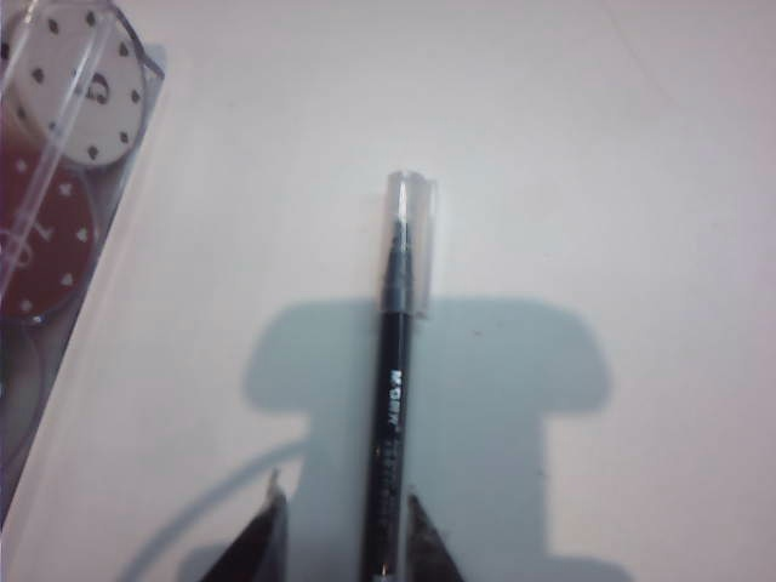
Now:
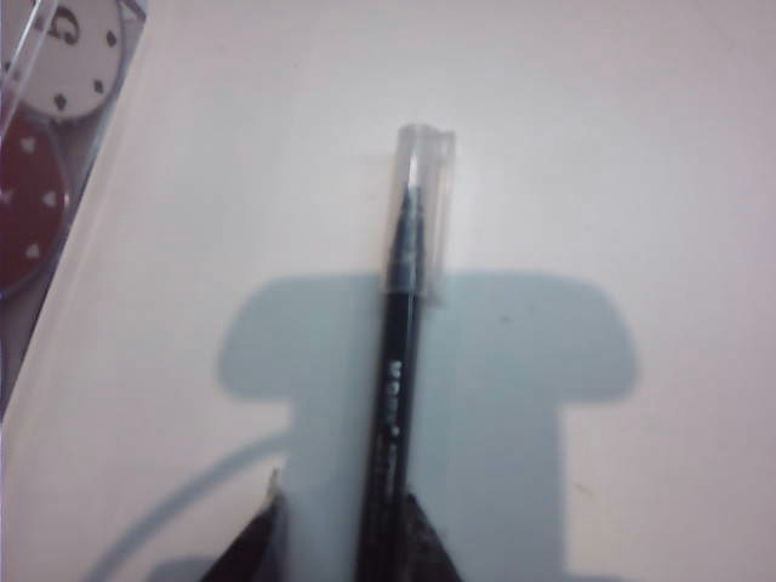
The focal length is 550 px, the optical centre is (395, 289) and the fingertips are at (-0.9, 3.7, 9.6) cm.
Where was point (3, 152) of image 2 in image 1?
[46, 197]
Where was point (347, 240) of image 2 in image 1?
[345, 268]
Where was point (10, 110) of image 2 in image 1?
[53, 162]
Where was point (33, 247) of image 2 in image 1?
[67, 277]
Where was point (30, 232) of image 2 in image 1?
[65, 263]
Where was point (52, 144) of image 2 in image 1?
[85, 188]
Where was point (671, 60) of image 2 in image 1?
[617, 111]
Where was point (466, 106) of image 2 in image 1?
[446, 154]
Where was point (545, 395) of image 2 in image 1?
[527, 406]
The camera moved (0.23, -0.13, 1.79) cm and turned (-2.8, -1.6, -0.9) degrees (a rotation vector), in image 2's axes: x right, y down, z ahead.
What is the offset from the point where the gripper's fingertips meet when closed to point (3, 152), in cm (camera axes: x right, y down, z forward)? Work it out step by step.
Match in image 1: (46, 197)
Lens distortion: small
With the camera's turn undone = (46, 197) rotated by (2.8, 1.6, 0.9) degrees = (66, 166)
Parallax in x = 66 - 3 = 63 px
Pixels from centre = 66 - 395 = -329 px
Depth = (focal length * move right - pixels from centre * move ahead) / parallax = (550 * 0.23 - (-329) * 1.79) / 63 = (126.5 - (-588.91)) / 63 = 715.41 / 63 = 11.4 cm
Right of the camera = (x - centre x) * depth / focal length = (3 - 395) * 11.4 / 550 = -8.1 cm
Down from the camera = (y - centre y) * depth / focal length = (152 - 289) * 11.4 / 550 = -2.8 cm
From the fingertips = (right, down, depth) - fingertips = (-8.1, -2.8, 11.4) - (-0.9, 3.7, 9.6) = (-7.2, -6.5, 1.8) cm
Is that point where the fingertips would close? no
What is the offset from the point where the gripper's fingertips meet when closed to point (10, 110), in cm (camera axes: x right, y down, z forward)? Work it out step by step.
Match in image 1: (53, 162)
Lens distortion: small
With the camera's turn undone = (53, 162) rotated by (2.8, 1.6, 0.9) degrees = (72, 130)
Parallax in x = 72 - 10 = 62 px
Pixels from centre = 72 - 395 = -323 px
Depth = (focal length * move right - pixels from centre * move ahead) / parallax = (550 * 0.23 - (-323) * 1.79) / 62 = (126.5 - (-578.17)) / 62 = 704.67 / 62 = 11.4 cm
Right of the camera = (x - centre x) * depth / focal length = (10 - 395) * 11.4 / 550 = -8.0 cm
Down from the camera = (y - centre y) * depth / focal length = (110 - 289) * 11.4 / 550 = -3.7 cm
From the fingertips = (right, down, depth) - fingertips = (-8.0, -3.7, 11.4) - (-0.9, 3.7, 9.6) = (-7.1, -7.4, 1.8) cm
Is that point where the fingertips would close? no
